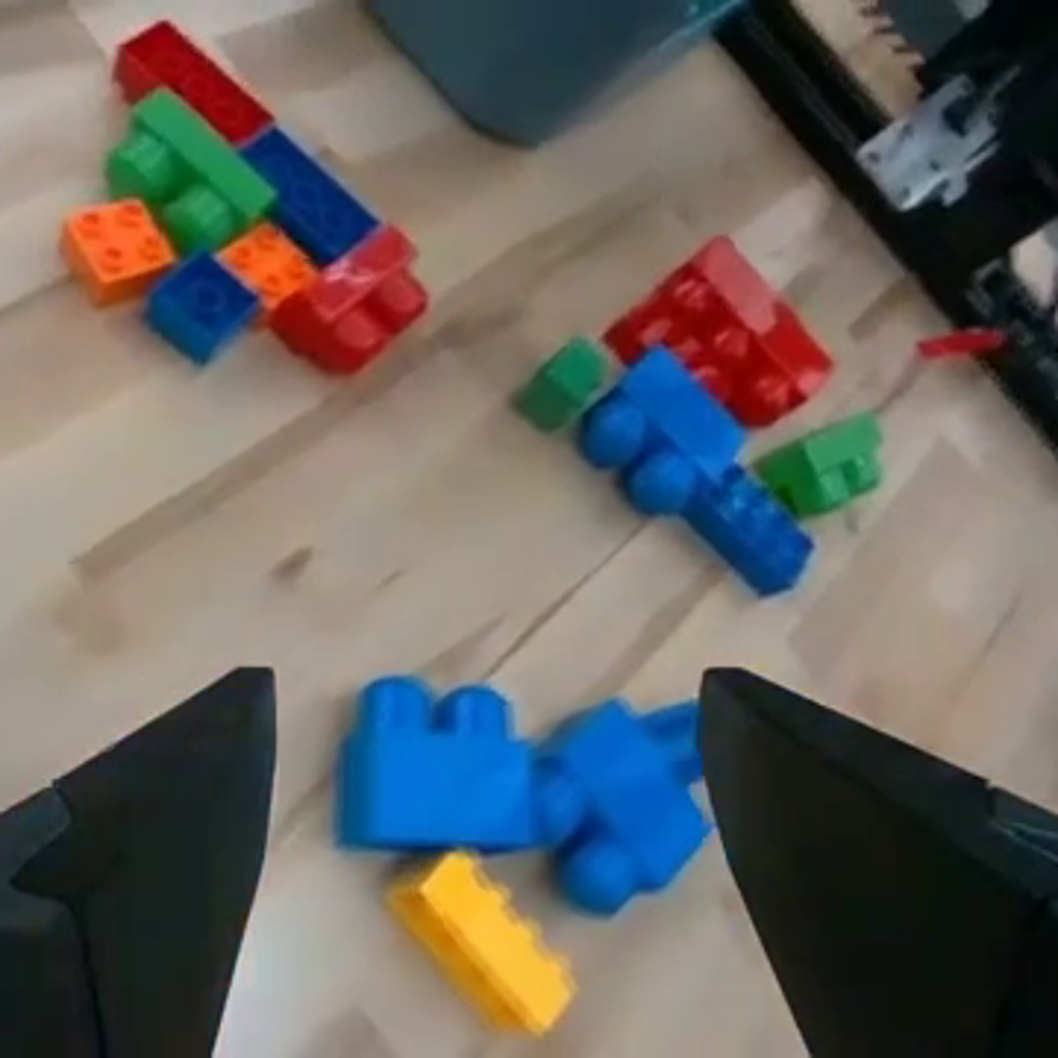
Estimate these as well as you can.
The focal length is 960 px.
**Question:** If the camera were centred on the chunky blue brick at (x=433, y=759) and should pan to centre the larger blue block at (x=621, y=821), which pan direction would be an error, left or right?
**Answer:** left

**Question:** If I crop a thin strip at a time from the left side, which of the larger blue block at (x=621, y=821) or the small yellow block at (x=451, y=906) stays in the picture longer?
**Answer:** the larger blue block

